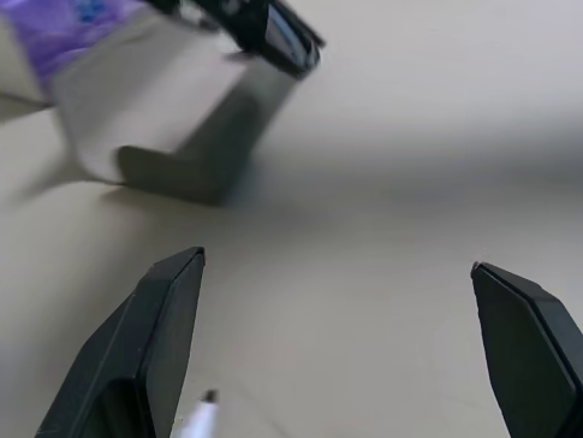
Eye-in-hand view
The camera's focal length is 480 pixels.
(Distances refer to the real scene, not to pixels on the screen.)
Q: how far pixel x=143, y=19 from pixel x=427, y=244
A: about 209 mm
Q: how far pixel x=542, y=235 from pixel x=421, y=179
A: about 70 mm
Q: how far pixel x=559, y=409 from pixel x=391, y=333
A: about 130 mm
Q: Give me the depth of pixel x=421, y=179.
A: about 270 mm
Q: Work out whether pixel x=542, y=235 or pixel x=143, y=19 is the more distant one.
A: pixel x=143, y=19
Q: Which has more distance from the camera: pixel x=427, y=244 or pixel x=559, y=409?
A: pixel x=427, y=244
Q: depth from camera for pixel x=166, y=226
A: about 257 mm
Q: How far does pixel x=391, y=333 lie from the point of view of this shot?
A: about 208 mm
